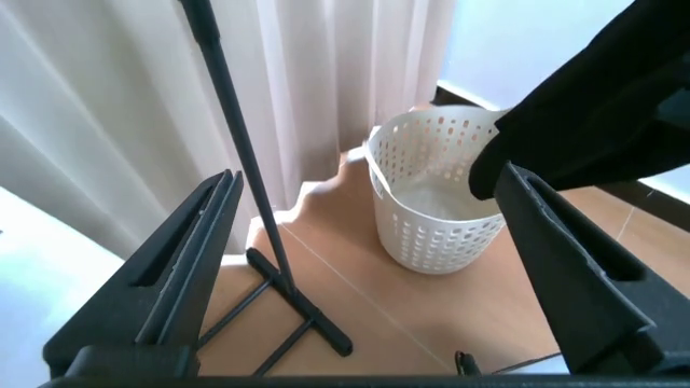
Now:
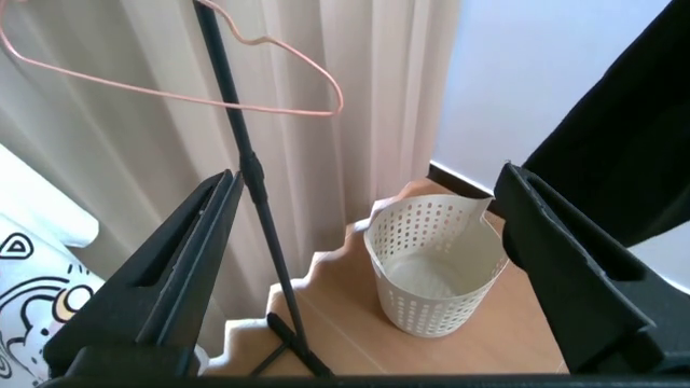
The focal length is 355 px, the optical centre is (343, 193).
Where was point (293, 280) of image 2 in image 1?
[277, 213]
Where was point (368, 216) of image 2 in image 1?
[365, 141]
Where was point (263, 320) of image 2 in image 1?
[242, 256]
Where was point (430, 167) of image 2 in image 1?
[437, 90]
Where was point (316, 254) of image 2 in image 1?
[304, 184]
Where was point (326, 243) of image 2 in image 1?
[316, 170]
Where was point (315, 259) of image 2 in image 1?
[303, 190]
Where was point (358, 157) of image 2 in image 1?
[355, 61]
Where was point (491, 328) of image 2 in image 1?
[507, 264]
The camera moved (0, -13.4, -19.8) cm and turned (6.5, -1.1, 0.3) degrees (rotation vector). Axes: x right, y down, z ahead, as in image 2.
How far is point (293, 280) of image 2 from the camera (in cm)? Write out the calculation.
Same point in image 1: (277, 213)
Lens distortion: small
Without the rotation = (277, 213) rotated by (-6.5, 1.1, -0.3) degrees = (283, 254)
Disparity in y = 254 - 280 = -26 px
Pixels from centre = 254 - 193 = 61 px
Depth = (focal length * move down - pixels from centre * move ahead) / disparity = (355 * (-13.4) - 61 * (-19.8)) / (-26) = (-4757 - (-1207.8)) / (-26) = -3549.2 / (-26) = 136.5 cm
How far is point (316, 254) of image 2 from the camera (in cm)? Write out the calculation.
Same point in image 1: (304, 184)
Lens distortion: small
Without the rotation = (304, 184) rotated by (-6.5, 1.1, -0.3) degrees = (311, 225)
Disparity in y = 225 - 254 = -29 px
Pixels from centre = 225 - 193 = 32 px
Depth = (focal length * move down - pixels from centre * move ahead) / disparity = (355 * (-13.4) - 32 * (-19.8)) / (-29) = (-4757 - (-633.6)) / (-29) = -4123.4 / (-29) = 142.2 cm
